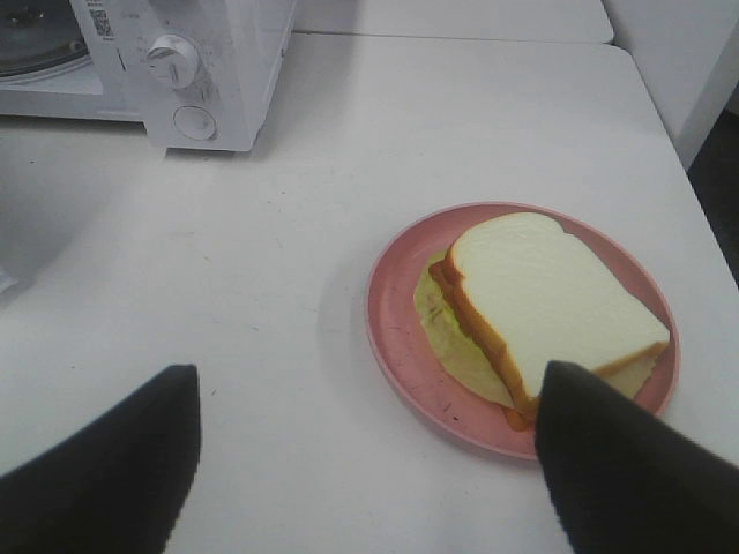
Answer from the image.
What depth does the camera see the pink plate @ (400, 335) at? 16 inches
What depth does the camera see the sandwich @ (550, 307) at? 15 inches
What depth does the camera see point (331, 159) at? 21 inches
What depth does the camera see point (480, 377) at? 15 inches
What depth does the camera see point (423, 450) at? 14 inches
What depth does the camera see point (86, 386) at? 15 inches
